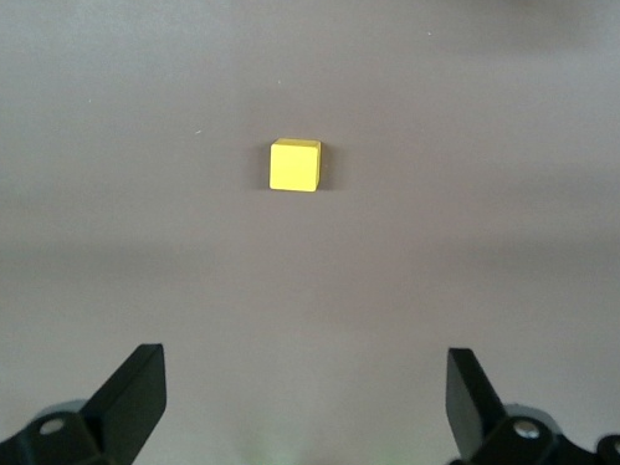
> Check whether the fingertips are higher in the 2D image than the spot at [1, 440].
Yes.
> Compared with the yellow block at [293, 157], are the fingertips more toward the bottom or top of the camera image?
Bottom.
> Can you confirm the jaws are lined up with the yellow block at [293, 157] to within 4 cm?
No.
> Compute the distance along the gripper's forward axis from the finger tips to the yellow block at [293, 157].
About 355 mm.
